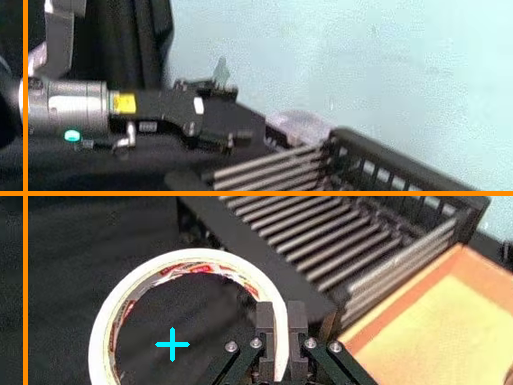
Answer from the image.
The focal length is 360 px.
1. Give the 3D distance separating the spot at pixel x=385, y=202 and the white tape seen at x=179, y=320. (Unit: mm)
293
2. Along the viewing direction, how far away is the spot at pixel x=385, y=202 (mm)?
458
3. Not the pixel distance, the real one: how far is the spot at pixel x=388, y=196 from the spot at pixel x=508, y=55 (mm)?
203
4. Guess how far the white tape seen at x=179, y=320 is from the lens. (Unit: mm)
318
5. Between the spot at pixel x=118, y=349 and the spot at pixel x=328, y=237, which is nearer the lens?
spot at pixel x=118, y=349
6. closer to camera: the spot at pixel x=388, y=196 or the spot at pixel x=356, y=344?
spot at pixel x=356, y=344
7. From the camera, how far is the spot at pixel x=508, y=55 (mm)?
386
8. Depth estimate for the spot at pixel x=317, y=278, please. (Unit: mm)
362
